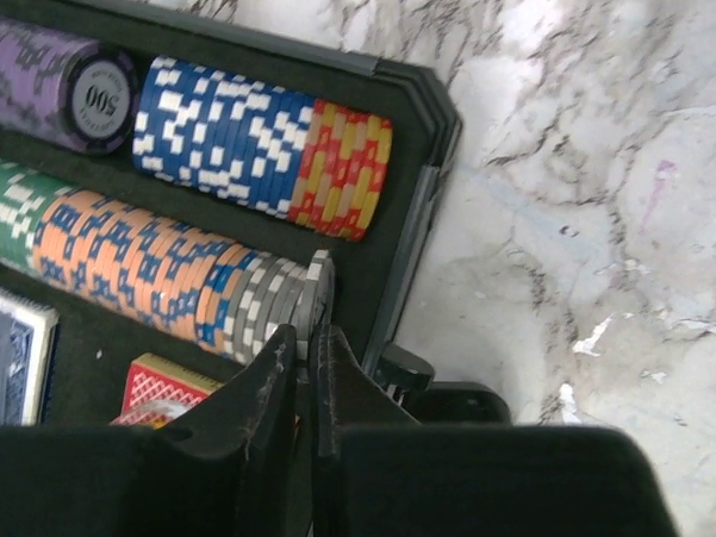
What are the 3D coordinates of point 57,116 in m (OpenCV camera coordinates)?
(-0.100, -0.051, 0.166)

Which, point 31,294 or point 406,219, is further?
point 31,294

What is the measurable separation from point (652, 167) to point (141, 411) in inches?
7.91

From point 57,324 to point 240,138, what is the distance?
0.376 ft

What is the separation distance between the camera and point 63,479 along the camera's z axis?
0.031 meters

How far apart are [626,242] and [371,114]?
107 millimetres

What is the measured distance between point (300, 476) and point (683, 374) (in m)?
0.146

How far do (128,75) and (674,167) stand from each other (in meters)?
0.200

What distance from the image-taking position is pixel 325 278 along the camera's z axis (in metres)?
0.153

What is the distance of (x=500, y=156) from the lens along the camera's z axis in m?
0.198

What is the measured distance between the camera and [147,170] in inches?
6.80

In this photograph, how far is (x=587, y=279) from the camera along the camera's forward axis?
0.197 m

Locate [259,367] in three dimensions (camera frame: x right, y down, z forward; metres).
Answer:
(-0.021, 0.021, 0.107)

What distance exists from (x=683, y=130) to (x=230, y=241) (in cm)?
16.0

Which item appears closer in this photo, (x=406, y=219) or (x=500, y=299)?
(x=406, y=219)

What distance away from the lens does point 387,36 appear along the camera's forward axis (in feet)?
0.657

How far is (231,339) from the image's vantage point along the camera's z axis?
163 mm

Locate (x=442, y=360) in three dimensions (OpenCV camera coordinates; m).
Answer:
(0.035, 0.038, 0.217)

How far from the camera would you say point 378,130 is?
0.150m

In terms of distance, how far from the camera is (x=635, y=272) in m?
0.193

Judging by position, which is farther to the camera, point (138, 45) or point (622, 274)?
point (622, 274)
